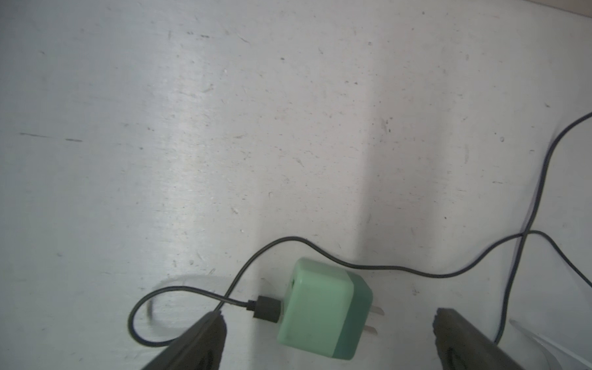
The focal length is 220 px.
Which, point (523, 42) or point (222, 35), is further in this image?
point (523, 42)

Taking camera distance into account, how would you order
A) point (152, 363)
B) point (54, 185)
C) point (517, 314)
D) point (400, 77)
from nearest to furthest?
point (152, 363)
point (54, 185)
point (400, 77)
point (517, 314)

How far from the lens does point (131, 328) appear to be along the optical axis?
0.426 feet

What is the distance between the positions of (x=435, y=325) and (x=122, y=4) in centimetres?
20.3

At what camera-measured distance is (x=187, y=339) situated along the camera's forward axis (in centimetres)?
7.6

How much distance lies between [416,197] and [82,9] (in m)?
0.213

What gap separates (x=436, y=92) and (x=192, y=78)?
15.6cm

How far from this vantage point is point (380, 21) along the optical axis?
0.139 metres

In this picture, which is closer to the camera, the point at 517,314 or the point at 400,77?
the point at 400,77

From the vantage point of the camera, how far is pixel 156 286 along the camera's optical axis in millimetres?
131

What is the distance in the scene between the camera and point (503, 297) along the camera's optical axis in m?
0.172

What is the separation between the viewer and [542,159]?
0.550 ft

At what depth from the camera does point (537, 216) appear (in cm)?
17.1

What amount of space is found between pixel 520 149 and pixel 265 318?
22.2 centimetres

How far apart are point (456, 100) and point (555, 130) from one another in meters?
0.099

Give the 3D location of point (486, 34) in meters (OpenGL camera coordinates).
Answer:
(0.136, 0.101, -0.151)

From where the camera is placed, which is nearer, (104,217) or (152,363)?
(152,363)

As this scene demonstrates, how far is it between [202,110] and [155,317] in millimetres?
115

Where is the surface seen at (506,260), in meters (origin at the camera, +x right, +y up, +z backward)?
(0.173, -0.058, -0.169)

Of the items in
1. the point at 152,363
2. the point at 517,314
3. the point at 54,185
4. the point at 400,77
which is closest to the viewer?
the point at 152,363

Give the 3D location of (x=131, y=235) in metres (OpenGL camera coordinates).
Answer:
(-0.091, -0.026, -0.127)

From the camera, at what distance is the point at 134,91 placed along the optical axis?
0.123m

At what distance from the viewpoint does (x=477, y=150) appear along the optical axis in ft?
0.516
